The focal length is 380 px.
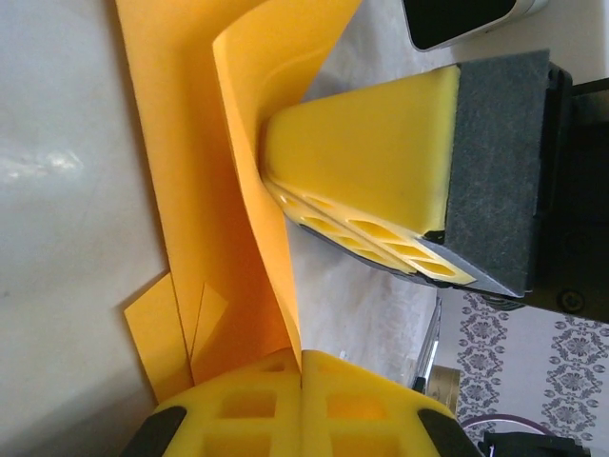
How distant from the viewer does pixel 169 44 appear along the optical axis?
6.4 centimetres

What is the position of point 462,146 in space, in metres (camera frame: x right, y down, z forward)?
(0.032, -0.016, 0.071)

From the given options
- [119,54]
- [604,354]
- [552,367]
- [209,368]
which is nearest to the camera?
[119,54]

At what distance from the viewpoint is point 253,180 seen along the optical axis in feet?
0.26

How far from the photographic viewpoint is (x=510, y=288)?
0.274 ft

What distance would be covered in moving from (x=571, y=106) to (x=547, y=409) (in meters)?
0.67

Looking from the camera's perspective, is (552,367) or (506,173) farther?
(552,367)

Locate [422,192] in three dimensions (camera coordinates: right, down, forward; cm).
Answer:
(2.3, -0.7, 7.1)

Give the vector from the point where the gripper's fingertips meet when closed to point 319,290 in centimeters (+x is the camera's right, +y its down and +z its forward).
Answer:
(0.7, -1.2, 4.8)

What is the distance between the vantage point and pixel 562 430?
1.920 ft

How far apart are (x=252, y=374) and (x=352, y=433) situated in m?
0.03

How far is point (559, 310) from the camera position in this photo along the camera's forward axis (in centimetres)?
9.8

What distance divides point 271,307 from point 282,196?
0.03 meters

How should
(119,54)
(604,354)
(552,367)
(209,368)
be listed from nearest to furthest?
1. (119,54)
2. (209,368)
3. (604,354)
4. (552,367)

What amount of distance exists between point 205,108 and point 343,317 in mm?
125

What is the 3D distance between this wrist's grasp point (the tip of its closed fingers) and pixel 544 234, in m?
0.07

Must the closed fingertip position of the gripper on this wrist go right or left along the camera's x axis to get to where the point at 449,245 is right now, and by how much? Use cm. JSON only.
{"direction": "right", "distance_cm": 2.9}

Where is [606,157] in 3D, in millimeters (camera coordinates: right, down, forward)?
(79, -19, 94)

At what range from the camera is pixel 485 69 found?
0.07m

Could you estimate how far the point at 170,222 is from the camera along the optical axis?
0.07m

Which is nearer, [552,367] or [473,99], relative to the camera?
[473,99]

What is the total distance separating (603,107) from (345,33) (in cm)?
8.9

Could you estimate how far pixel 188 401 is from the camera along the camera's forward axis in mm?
65

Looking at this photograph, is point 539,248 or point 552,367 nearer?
point 539,248

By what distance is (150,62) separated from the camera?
6.1 cm

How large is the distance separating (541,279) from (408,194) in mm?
58

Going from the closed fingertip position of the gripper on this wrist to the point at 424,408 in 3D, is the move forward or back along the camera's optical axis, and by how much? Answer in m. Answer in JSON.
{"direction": "back", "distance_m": 0.031}
